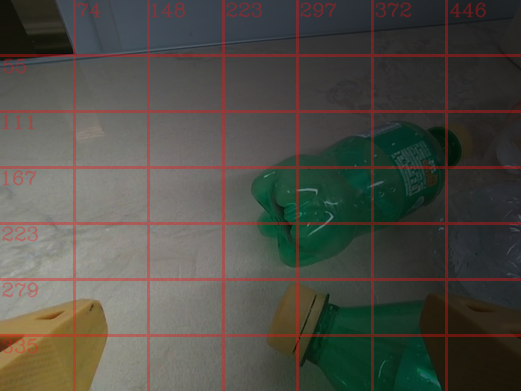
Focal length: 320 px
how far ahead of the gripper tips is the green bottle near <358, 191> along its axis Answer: roughly 0.082 metres
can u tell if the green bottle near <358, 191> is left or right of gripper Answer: right
